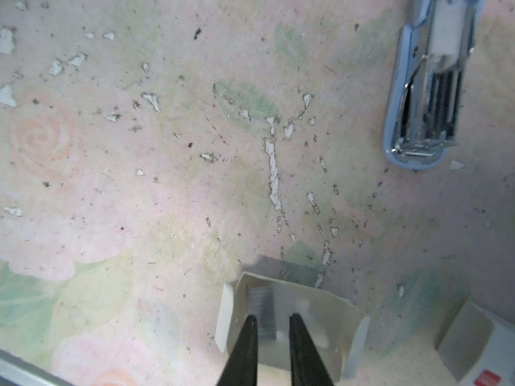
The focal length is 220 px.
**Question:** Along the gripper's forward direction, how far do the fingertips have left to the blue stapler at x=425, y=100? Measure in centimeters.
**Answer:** 3.6

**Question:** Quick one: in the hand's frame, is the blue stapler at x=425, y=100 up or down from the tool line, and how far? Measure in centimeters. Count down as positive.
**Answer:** -8.2

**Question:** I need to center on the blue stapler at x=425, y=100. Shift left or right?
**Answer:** right

